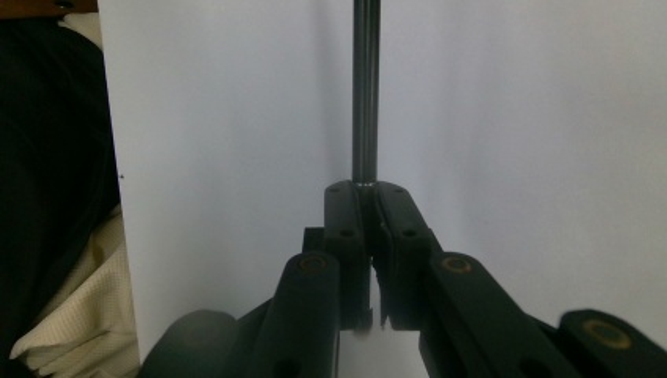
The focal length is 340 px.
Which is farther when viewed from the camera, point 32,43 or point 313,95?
point 32,43

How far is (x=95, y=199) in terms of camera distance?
236mm

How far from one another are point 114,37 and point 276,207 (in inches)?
4.89

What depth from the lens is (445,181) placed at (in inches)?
6.27

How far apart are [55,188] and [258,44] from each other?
0.536 feet

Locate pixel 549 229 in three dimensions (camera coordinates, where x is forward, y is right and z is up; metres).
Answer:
(0.154, 0.098, -0.019)

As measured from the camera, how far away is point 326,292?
0.197 ft

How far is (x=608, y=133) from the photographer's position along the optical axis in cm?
15.2

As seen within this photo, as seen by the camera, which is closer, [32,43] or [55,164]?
[55,164]

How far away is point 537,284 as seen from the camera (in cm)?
15.4

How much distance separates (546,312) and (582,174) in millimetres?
65

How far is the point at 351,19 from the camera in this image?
164mm

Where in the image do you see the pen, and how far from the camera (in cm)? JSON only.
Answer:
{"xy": [364, 95], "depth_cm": 7.9}

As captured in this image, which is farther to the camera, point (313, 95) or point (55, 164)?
point (55, 164)

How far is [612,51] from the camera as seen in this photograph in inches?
5.99

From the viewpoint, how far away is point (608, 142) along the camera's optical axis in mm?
152

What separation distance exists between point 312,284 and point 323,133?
112 mm

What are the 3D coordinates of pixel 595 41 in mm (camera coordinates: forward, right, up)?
(153, 118, 66)
